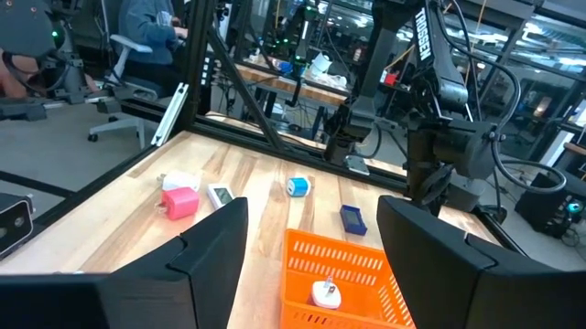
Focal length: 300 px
Q1. The white adapter near (322, 294) closer than the spot at (175, 122)?
A1. yes

Q2. What is the true 3D distance from the white adapter near (322, 294) to the spot at (290, 96)? Round it.
A2. They're about 139 centimetres apart.

Q3. Which has the larger depth value, the spot at (206, 125) or the spot at (462, 104)?
A3. The spot at (206, 125) lies farther out.

Q4. Quick one: depth of the spot at (290, 96)? Round it.
A4. Approximately 162 centimetres.

Q5. Give me the direct distance from the spot at (252, 206) to the spot at (462, 104). Round it.
A5. Around 36 centimetres.

Q6. Which one is deeper in the image, the spot at (252, 206) or the spot at (392, 277)?
A6. Looks like the spot at (252, 206).

Q7. The spot at (392, 277) to the spot at (342, 289), how far? Round it.
A7. I get 6 centimetres.

